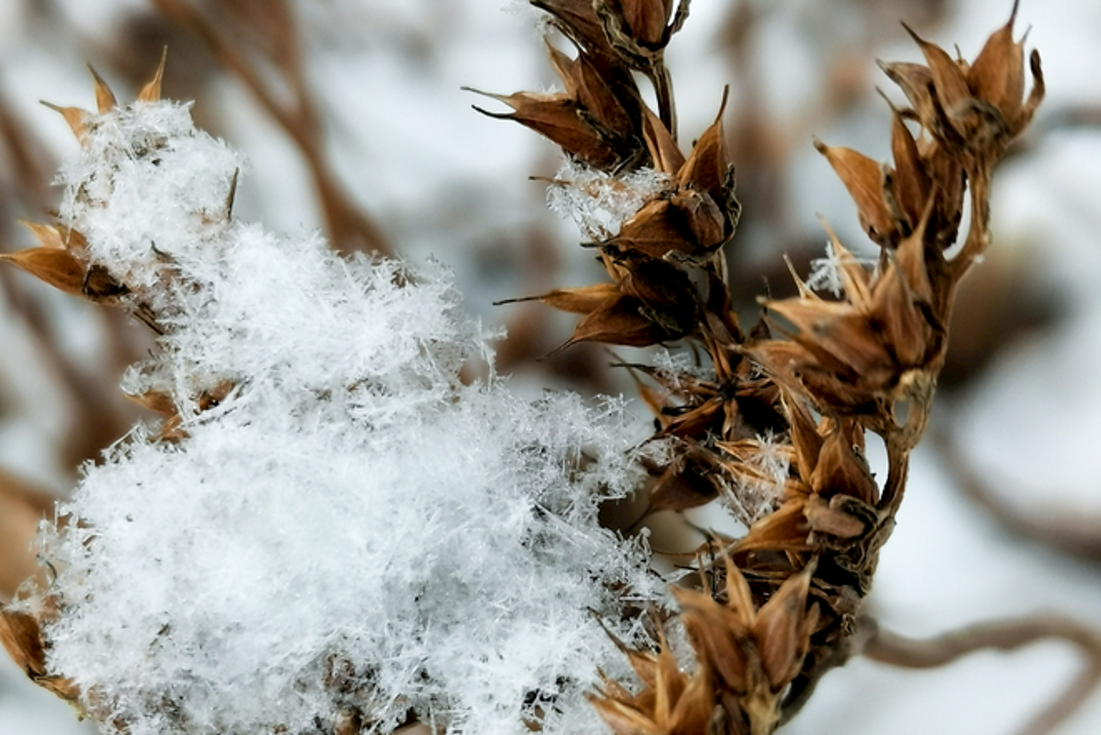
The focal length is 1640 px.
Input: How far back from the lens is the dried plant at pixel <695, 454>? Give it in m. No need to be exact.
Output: around 0.09 m
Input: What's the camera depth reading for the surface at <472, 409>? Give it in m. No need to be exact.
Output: around 0.09 m
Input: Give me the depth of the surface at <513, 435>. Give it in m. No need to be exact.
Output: around 0.09 m
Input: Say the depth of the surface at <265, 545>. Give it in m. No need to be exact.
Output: around 0.09 m
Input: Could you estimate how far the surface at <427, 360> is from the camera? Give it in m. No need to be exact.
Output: around 0.09 m
